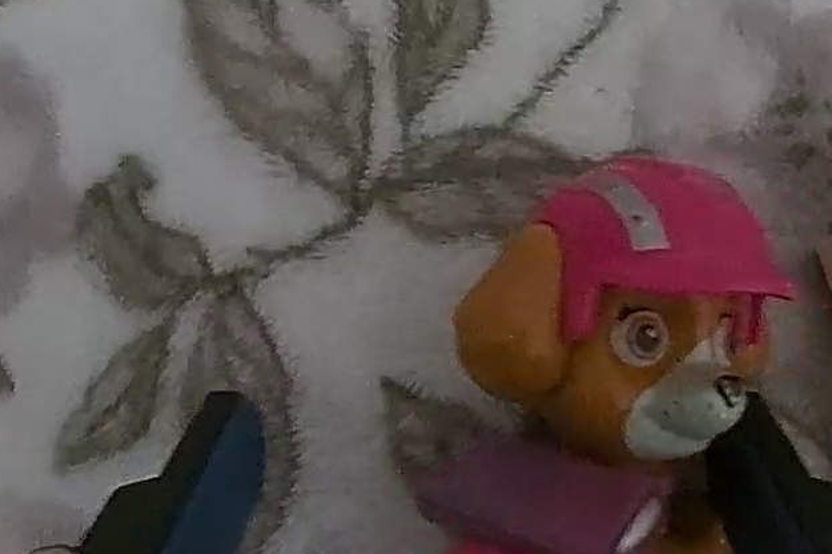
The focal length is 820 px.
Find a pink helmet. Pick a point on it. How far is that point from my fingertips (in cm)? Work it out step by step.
Where the fingertips would meet: at (476, 409), depth: about 13.1 cm
Pink helmet: at (662, 227), depth: about 9.7 cm
Forward = object depth - fingertip depth = 9.7 - 13.1 = -3.4 cm
Right of the fingertips: about 2.3 cm
Down from the fingertips: about -3.1 cm
Distance = sqrt(forward^2 + right^2 + down^2) = sqrt((-3.4)^2 + 2.3^2 + (-3.1)^2) = 5.1 cm
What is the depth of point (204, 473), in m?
0.086
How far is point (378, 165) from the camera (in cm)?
12.9
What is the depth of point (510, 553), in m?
0.097
